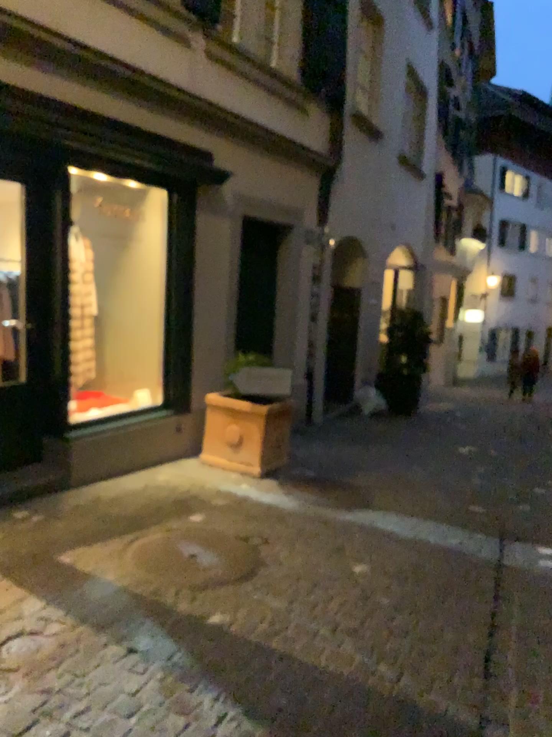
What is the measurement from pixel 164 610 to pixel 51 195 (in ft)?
8.87

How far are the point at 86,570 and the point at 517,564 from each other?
235 cm

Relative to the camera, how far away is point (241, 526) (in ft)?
12.2

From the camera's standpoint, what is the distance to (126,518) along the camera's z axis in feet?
12.0

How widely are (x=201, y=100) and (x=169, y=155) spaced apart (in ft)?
2.03

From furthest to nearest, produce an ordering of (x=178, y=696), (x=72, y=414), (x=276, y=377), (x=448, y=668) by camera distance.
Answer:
(x=276, y=377), (x=72, y=414), (x=448, y=668), (x=178, y=696)

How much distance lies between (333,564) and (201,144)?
3330mm

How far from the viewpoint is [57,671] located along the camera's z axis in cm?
214

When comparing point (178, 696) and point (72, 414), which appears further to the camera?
point (72, 414)

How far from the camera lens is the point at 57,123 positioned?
368 cm

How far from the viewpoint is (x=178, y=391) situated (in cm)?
498

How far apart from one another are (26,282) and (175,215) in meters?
1.24

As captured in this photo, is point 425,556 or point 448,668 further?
point 425,556

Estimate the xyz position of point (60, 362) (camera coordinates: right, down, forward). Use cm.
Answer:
(-145, 2, 417)

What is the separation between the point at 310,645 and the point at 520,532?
2.15 m

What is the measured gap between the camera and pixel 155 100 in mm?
4398

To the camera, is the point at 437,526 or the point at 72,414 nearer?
the point at 437,526

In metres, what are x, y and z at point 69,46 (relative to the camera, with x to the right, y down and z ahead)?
(-1.25, -1.91, 3.75)

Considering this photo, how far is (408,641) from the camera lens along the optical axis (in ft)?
8.34

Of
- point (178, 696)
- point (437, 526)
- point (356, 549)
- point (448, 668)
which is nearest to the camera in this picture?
point (178, 696)

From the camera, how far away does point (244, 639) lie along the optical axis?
2447mm

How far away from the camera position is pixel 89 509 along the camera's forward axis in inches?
148

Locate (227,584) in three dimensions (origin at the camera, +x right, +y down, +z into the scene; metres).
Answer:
(-0.23, 1.06, 2.91)
